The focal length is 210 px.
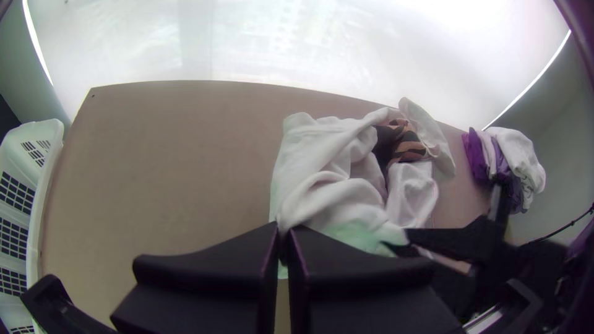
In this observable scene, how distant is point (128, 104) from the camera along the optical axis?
0.28m

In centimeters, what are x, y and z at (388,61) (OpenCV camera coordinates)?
(31.1, -31.9, 50.6)

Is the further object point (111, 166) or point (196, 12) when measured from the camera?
point (196, 12)

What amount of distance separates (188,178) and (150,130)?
0.11m

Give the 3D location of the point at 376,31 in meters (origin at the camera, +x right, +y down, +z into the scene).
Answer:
(0.247, -0.366, 0.430)

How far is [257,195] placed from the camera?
269mm

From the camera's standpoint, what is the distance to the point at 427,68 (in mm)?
518

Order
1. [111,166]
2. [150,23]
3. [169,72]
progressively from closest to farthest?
[111,166]
[150,23]
[169,72]

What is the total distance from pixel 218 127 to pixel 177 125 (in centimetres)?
6.5

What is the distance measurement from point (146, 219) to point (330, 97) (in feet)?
1.21

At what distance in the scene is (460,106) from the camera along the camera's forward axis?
2.070 feet

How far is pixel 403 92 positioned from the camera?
544 millimetres

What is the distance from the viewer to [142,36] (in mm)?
368

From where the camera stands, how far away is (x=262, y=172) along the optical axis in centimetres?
28.6

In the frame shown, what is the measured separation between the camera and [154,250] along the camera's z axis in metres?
0.21

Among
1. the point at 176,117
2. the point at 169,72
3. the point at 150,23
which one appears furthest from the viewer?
the point at 169,72

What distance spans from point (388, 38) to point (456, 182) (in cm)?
41.1

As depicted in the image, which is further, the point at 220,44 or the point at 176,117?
the point at 220,44

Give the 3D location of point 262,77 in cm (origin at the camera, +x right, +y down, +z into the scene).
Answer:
(-5.3, -25.5, 54.1)

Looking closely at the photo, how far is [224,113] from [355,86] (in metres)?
0.39

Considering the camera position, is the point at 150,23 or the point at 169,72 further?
the point at 169,72

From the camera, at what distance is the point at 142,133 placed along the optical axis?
0.27m

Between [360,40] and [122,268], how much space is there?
2.191 feet
